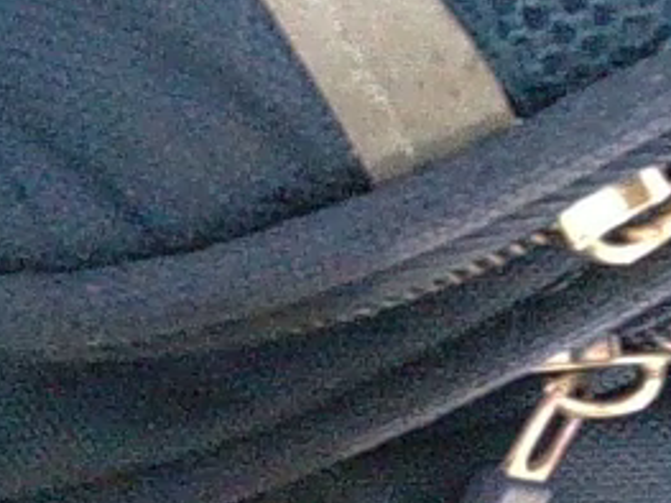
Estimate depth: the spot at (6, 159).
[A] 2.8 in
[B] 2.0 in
A
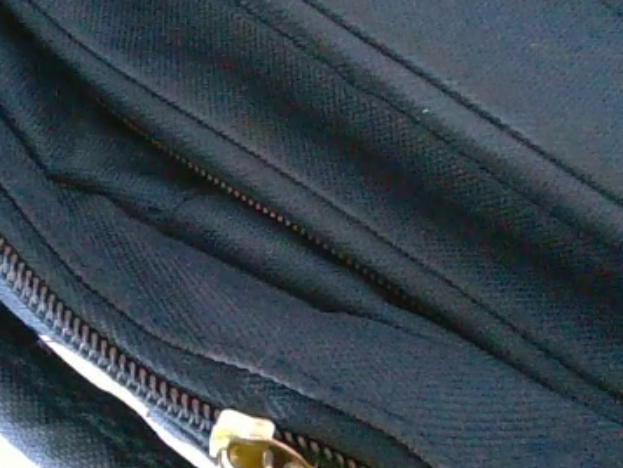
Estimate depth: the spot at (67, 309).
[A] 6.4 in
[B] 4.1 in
B
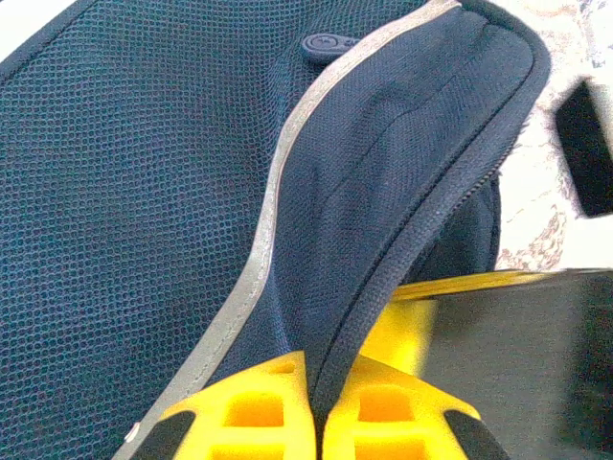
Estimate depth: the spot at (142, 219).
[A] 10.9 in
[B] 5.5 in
B
